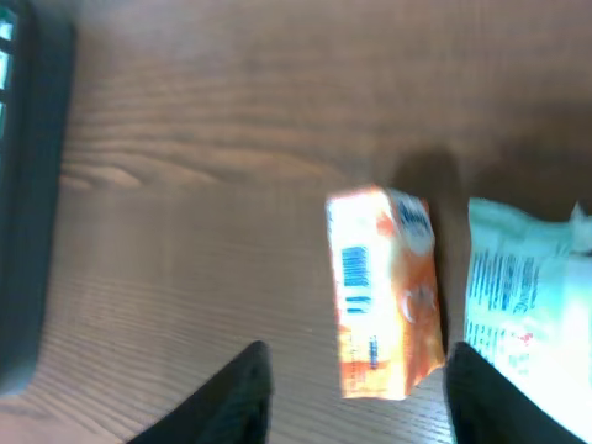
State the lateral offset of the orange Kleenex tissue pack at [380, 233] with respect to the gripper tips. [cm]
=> 0.9 centimeters right.
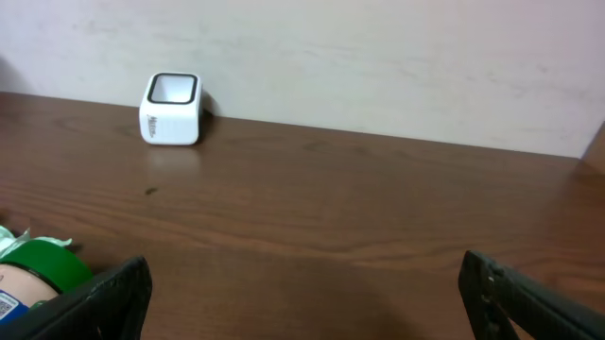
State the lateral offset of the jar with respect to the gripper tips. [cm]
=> 17.5 centimeters left.
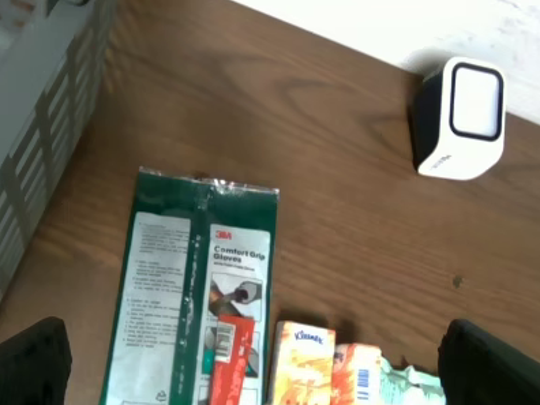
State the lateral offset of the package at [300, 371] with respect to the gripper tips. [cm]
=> 4.2 centimeters right.
